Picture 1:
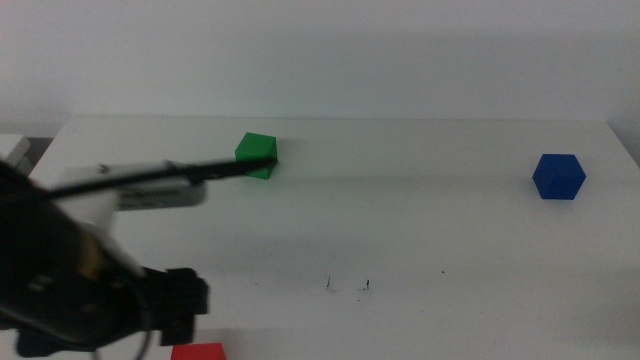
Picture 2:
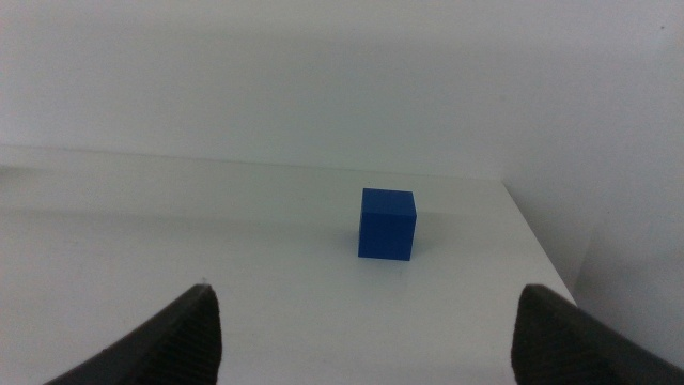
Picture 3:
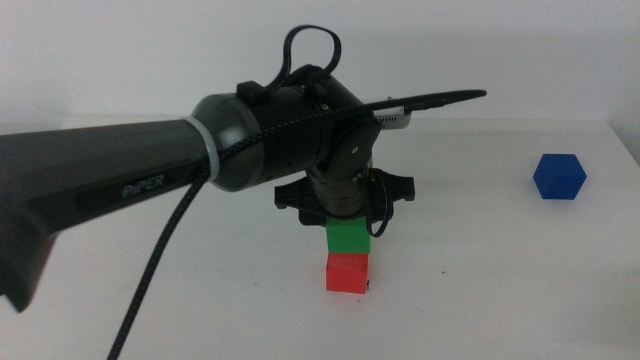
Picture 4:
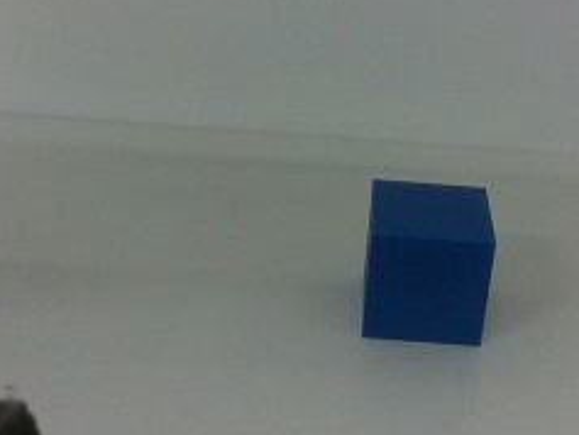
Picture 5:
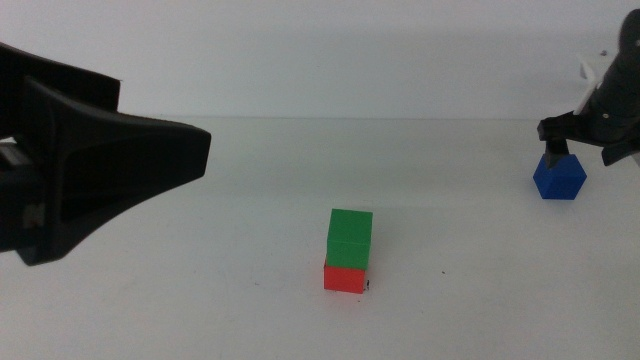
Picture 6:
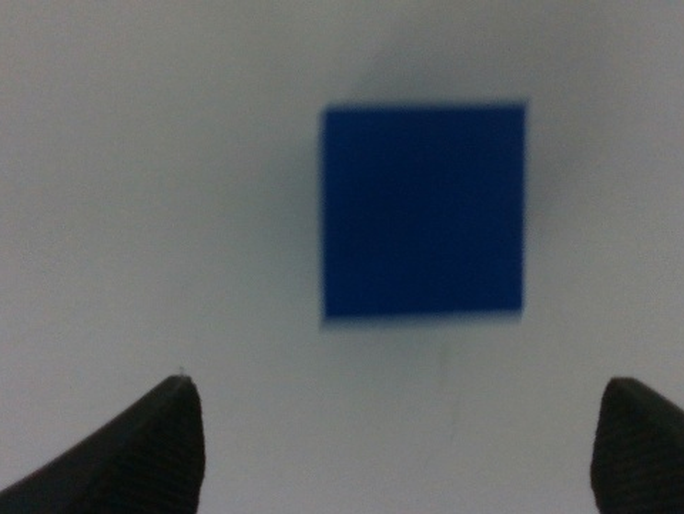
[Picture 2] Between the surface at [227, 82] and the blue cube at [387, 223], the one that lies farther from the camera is the surface at [227, 82].
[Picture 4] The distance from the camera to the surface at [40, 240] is 0.52 metres.
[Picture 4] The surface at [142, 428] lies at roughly 0.41 metres from the camera.
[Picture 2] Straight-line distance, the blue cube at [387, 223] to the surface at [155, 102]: 0.36 metres.
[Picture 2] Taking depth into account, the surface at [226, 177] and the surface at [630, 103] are 0.51 metres apart.
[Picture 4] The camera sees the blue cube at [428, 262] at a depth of 0.44 metres.
